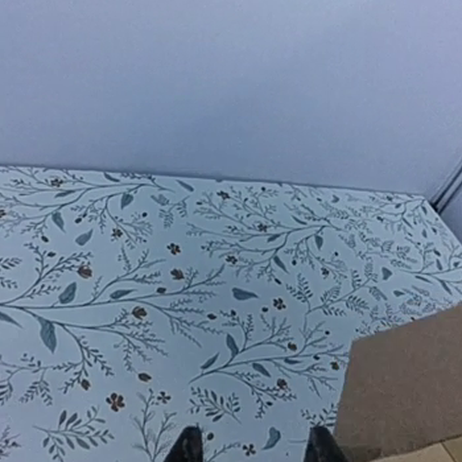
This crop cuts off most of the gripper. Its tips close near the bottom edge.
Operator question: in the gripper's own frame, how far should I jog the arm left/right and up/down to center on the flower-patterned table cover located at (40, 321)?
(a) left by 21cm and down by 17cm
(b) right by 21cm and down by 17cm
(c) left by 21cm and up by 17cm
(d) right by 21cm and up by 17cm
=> a
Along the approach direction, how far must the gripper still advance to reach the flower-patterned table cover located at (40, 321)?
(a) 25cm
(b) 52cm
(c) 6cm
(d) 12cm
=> a
